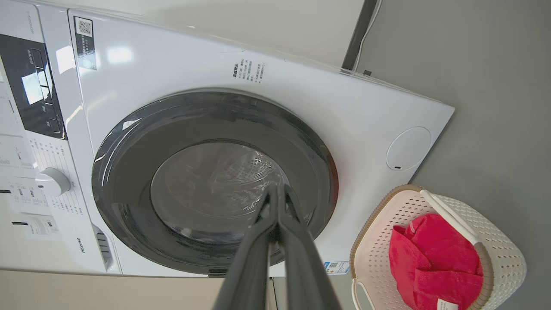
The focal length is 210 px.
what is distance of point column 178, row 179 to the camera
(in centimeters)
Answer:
Close to 48.1 centimeters.
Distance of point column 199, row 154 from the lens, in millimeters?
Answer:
About 460 millimeters from the camera.
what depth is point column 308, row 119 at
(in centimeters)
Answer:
It's about 41.6 centimeters away.
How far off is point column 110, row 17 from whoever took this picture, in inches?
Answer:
11.5 inches, roughly.
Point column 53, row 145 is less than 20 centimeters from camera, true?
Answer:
Nope.
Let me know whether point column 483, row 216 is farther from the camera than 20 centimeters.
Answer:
Yep.
